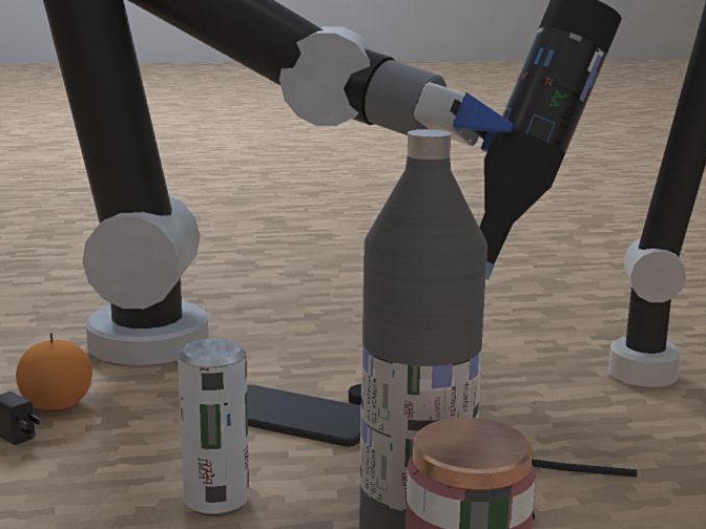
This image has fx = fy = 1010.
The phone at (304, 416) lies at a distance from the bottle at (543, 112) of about 38.5cm.
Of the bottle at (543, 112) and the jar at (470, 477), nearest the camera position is the jar.
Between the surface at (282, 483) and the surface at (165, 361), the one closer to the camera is the surface at (282, 483).
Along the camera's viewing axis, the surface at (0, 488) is 83.8cm out.
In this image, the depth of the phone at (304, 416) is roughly 95.9cm.
